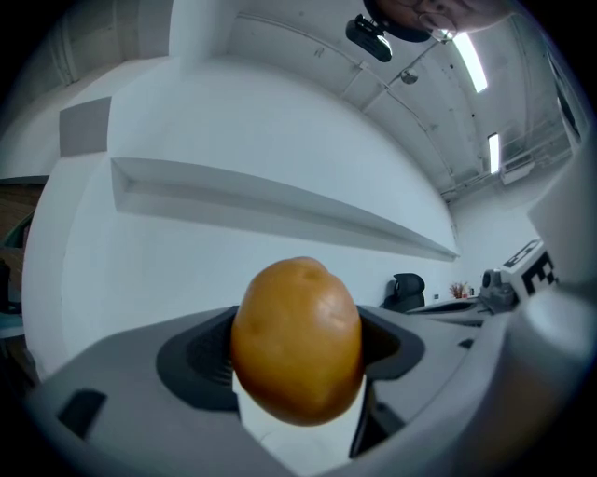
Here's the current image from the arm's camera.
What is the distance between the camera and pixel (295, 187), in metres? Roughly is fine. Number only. 0.53
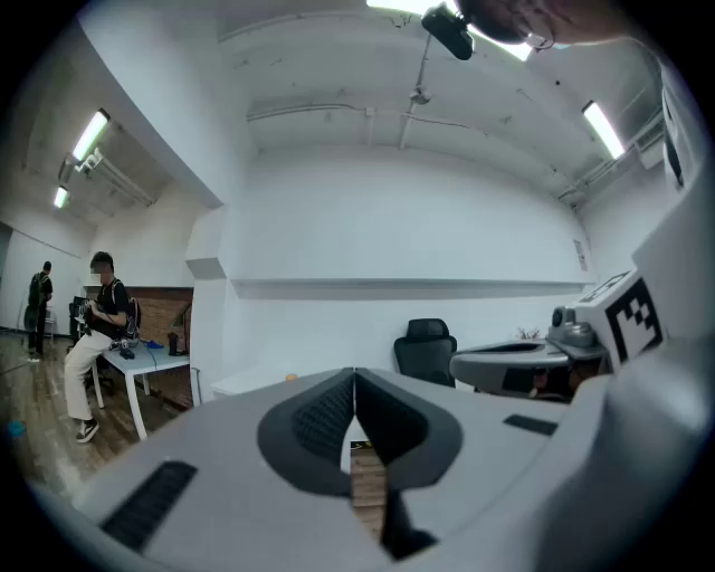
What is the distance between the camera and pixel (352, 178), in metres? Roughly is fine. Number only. 1.50
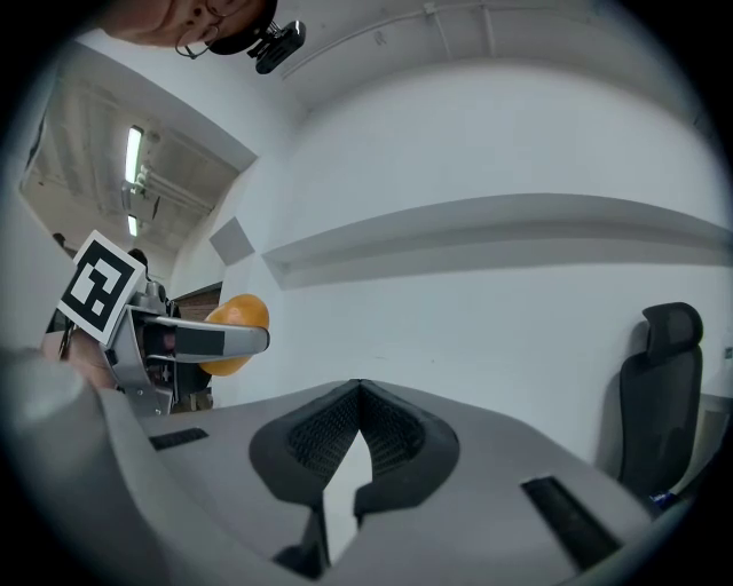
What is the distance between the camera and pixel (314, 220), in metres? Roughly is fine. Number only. 0.64
